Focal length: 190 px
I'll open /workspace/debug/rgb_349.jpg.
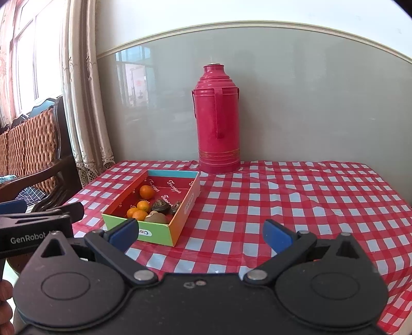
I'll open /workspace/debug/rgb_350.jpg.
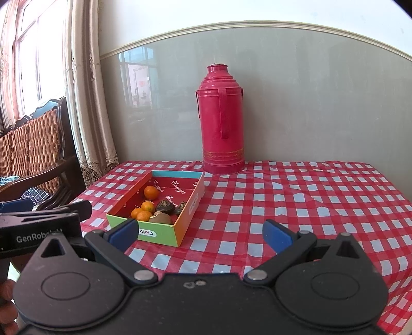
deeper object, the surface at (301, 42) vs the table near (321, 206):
the surface at (301, 42)
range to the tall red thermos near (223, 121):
0.56 m
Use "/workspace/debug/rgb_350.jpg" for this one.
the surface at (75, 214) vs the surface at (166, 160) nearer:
the surface at (75, 214)
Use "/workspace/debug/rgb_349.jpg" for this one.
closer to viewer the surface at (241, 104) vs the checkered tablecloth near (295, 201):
the checkered tablecloth near (295, 201)
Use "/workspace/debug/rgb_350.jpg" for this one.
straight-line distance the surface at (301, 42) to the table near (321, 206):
0.58 m
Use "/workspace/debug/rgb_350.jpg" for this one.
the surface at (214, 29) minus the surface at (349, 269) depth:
0.52 m
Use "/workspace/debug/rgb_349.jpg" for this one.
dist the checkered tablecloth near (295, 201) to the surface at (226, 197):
0.19 m
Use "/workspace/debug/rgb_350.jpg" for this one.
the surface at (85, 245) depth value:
0.08 m
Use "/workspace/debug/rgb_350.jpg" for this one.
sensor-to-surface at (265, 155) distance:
0.72 m
